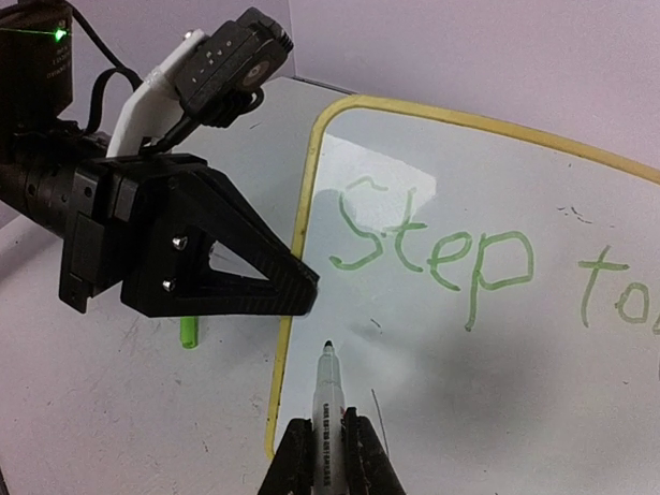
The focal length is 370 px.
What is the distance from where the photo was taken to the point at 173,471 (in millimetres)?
215

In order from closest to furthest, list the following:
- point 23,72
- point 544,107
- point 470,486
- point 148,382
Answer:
point 23,72
point 470,486
point 148,382
point 544,107

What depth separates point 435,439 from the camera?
15.9cm

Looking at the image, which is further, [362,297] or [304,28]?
[304,28]

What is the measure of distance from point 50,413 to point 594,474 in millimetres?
396

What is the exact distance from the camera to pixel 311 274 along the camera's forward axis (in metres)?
0.16

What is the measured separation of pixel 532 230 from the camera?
128 mm

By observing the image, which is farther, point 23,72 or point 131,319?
point 131,319

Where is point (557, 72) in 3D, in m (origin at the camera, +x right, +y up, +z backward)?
(0.315, 0.241, -0.405)

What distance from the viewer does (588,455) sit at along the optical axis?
13.2cm

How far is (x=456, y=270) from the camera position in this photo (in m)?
0.14

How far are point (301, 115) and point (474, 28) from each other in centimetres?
31.8

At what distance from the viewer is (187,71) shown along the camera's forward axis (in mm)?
135

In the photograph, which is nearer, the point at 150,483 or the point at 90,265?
the point at 90,265

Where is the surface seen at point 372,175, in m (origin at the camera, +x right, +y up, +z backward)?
(0.017, 0.029, -0.146)

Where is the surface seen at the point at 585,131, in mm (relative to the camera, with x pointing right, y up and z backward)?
(363, 164, -421)

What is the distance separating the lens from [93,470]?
208 mm

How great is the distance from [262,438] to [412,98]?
0.58 meters

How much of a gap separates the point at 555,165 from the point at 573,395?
10.0cm

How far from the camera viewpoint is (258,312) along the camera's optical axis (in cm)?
16.5

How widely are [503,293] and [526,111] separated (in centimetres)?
46.4

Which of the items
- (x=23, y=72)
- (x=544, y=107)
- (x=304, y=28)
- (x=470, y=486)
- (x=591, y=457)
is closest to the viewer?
(x=23, y=72)

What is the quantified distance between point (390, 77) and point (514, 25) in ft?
0.85
